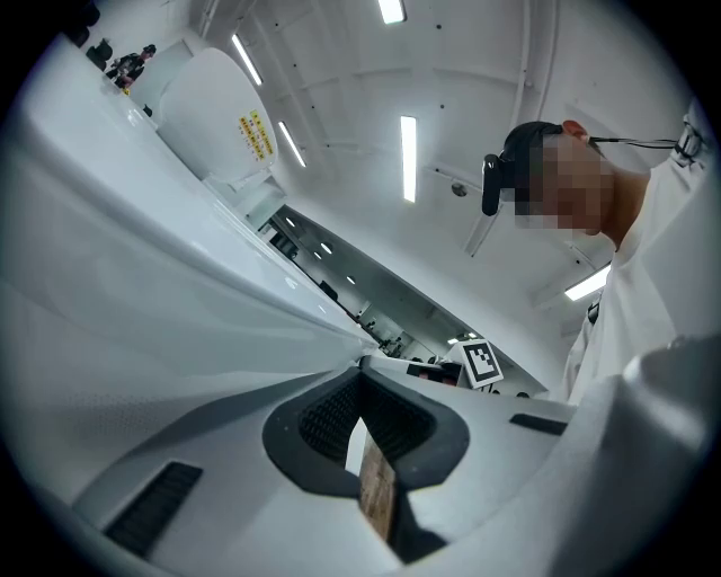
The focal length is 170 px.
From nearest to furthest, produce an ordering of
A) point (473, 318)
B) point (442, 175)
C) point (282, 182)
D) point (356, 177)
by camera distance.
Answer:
point (442, 175), point (473, 318), point (356, 177), point (282, 182)

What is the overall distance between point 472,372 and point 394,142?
3332mm

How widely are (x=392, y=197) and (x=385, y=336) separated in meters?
3.479

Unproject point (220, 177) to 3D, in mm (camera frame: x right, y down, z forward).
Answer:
(-92, -72, 82)

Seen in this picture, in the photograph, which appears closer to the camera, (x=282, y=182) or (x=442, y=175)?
(x=442, y=175)

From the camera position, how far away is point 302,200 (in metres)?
4.633

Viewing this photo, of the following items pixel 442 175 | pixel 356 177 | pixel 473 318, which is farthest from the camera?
pixel 356 177

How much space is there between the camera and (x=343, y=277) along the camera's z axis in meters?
4.964

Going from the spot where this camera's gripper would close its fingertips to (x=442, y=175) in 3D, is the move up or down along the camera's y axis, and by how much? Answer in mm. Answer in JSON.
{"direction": "up", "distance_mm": 1849}

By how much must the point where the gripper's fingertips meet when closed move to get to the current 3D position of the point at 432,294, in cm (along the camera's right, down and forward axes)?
(133.1, 11.4, 288.8)

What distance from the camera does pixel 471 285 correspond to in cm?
284.5

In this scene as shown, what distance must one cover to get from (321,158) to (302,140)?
0.743m

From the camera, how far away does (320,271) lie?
5.159 meters

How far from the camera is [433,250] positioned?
321.5 cm

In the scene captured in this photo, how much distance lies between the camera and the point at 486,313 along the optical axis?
2.635 meters

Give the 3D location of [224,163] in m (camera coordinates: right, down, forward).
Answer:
(-0.083, -0.075, 0.075)

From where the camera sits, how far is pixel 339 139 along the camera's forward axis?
306.0 cm

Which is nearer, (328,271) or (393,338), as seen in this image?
(393,338)

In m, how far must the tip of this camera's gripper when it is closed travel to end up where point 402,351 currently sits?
4.896

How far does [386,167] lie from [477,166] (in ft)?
5.412

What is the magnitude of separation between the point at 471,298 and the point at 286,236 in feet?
17.464

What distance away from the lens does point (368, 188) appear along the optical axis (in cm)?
365.3

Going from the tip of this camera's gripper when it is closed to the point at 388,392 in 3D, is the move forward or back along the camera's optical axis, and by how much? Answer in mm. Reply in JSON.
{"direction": "back", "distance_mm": 33}

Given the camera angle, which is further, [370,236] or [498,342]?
[370,236]

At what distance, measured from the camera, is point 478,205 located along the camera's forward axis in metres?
2.229

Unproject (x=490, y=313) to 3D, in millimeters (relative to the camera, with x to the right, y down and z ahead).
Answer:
(2369, 511, 2614)

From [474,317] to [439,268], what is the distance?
110.8 centimetres
